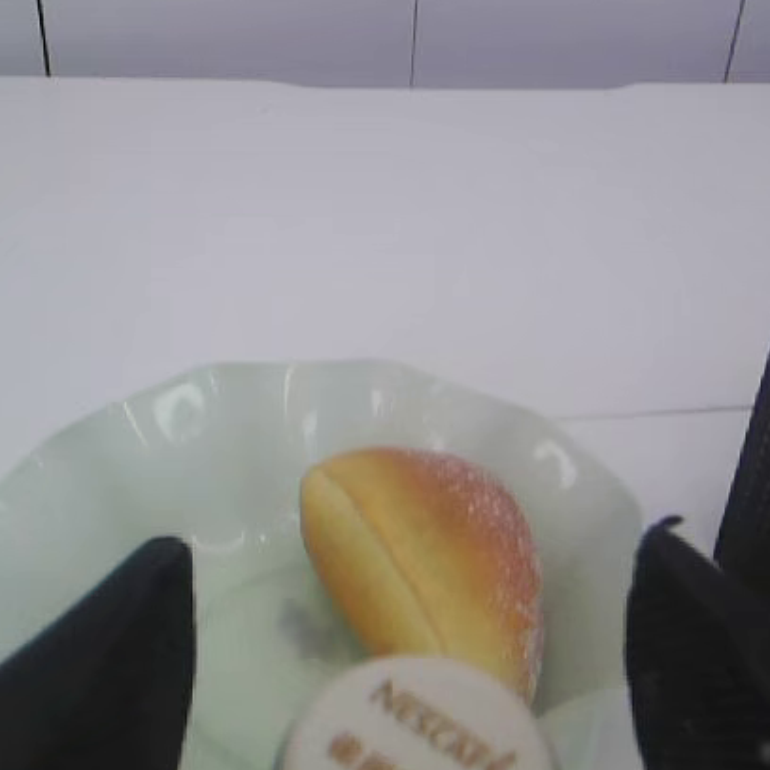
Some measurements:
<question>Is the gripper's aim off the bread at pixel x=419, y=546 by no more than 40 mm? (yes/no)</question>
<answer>no</answer>
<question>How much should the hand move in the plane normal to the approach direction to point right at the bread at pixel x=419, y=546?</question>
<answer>5 mm right, 85 mm down</answer>
